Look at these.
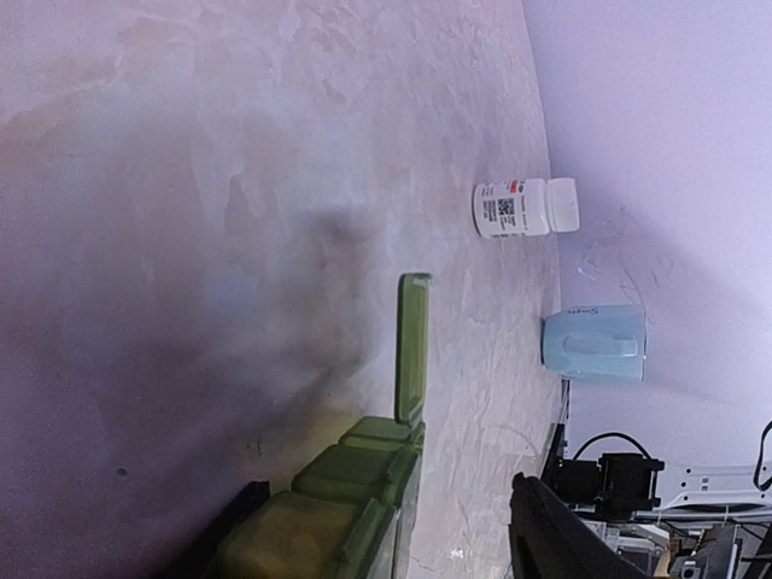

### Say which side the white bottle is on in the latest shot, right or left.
right

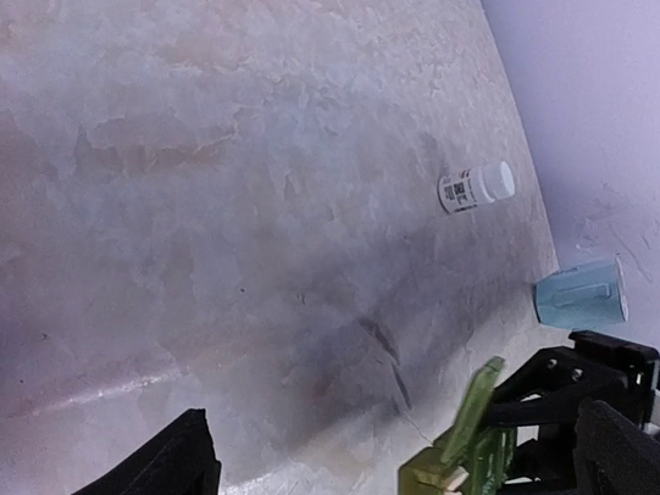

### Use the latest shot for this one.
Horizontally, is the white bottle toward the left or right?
right

